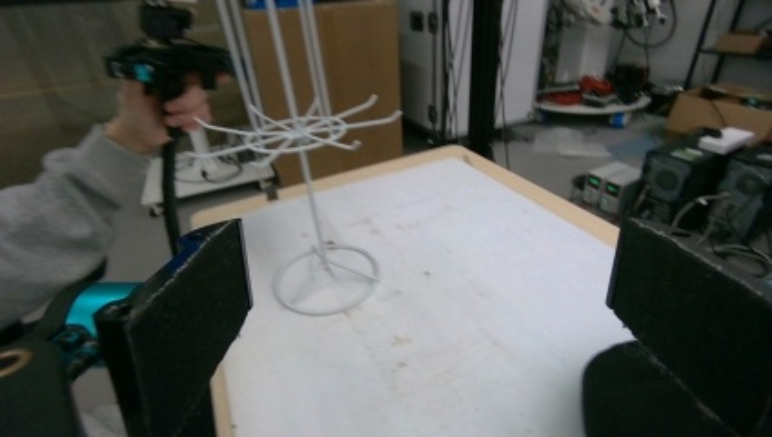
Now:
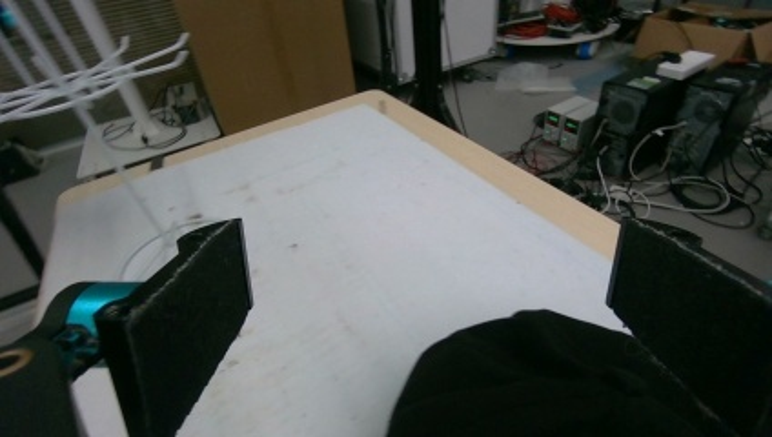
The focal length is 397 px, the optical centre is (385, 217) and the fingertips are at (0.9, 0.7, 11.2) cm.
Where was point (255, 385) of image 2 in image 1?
[427, 383]
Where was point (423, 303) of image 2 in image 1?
[556, 326]
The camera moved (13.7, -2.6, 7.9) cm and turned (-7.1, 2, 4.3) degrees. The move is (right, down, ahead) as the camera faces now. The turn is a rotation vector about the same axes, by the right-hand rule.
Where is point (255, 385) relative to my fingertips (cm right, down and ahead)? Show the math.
Same point in image 1: (427, 383)
Lens distortion: small
With the camera's turn undone = (427, 383) rotated by (7.1, -2, -4.3) degrees = (422, 324)
Parallax in x = 422 - 255 = 167 px
Pixels from centre = 422 - 385 = 37 px
Depth = (focal length * move right - pixels from centre * move ahead) / parallax = (397 * 13.7 - 37 * 7.9) / 167 = (5438.9 - 292.3) / 167 = 5146.6 / 167 = 30.8 cm
Right of the camera = (x - centre x) * depth / focal length = (255 - 385) * 30.8 / 397 = -10.1 cm
Down from the camera = (y - centre y) * depth / focal length = (385 - 217) * 30.8 / 397 = 13.0 cm
Offset = (right, down, depth) - fingertips = (-10.1, 13.0, 30.8) - (0.9, 0.7, 11.2) = (-11.0, 12.3, 19.6) cm
If I closed now, would that point be between the fingertips? no
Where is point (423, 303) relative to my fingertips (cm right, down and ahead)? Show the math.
Same point in image 1: (556, 326)
Lens distortion: small
With the camera's turn undone = (556, 326) rotated by (7.1, -2, -4.3) degrees = (542, 261)
Parallax in x = 542 - 423 = 119 px
Pixels from centre = 542 - 385 = 157 px
Depth = (focal length * move right - pixels from centre * move ahead) / parallax = (397 * 13.7 - 157 * 7.9) / 119 = (5438.9 - 1240.3) / 119 = 4198.6 / 119 = 35.3 cm
Right of the camera = (x - centre x) * depth / focal length = (423 - 385) * 35.3 / 397 = 3.4 cm
Down from the camera = (y - centre y) * depth / focal length = (303 - 217) * 35.3 / 397 = 7.6 cm
Offset = (right, down, depth) - fingertips = (3.4, 7.6, 35.3) - (0.9, 0.7, 11.2) = (2.5, 6.9, 24.1) cm
If I closed now, would that point be between the fingertips? no
